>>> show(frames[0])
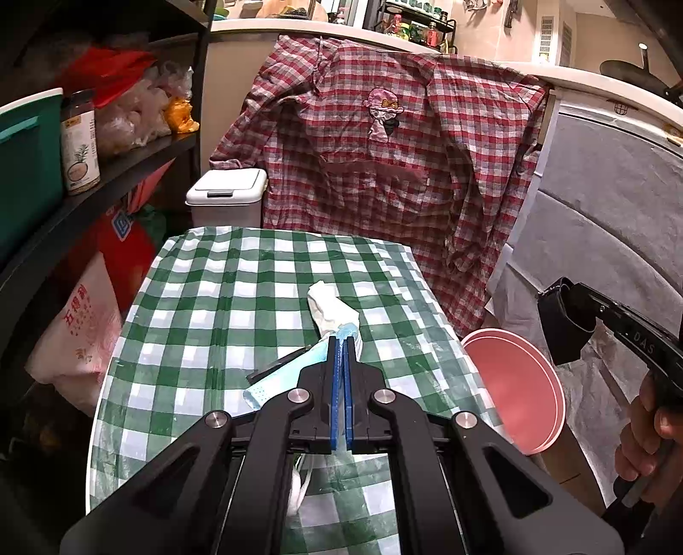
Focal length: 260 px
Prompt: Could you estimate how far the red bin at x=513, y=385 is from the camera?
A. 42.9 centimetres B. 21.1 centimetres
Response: A

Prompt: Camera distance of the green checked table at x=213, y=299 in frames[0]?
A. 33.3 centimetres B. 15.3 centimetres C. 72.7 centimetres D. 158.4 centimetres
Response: A

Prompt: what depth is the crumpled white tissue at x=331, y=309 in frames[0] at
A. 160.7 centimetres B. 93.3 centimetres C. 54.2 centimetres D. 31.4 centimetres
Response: D

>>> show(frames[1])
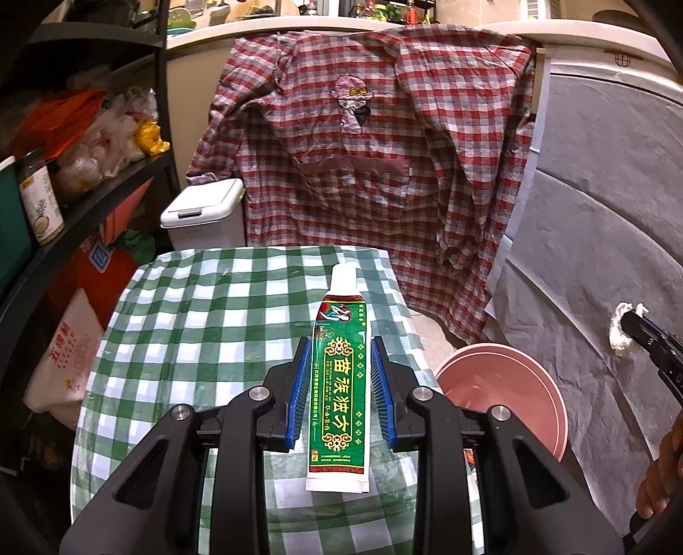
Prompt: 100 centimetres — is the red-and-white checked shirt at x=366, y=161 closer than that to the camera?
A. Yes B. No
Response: A

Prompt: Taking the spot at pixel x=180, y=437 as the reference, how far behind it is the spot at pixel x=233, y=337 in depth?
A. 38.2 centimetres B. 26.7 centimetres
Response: B

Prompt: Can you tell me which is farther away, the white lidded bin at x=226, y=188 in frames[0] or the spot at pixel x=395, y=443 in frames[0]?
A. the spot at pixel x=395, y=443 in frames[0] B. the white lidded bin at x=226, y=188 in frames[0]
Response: B

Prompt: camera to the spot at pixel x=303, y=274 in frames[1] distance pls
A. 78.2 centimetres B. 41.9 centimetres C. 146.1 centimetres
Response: B

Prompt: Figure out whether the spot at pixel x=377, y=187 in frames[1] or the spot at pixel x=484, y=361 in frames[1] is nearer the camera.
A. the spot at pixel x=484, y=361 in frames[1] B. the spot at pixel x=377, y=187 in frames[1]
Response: A

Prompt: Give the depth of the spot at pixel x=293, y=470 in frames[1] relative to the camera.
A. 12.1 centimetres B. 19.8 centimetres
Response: B

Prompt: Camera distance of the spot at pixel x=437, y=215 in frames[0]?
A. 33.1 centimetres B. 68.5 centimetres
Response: B

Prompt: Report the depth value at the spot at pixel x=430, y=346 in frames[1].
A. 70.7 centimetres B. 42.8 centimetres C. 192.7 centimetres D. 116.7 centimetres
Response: A

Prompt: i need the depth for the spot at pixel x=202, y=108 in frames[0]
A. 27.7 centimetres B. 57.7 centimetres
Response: B

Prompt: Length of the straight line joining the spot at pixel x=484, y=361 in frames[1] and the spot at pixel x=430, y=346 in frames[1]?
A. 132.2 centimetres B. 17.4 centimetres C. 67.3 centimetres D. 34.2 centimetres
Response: D

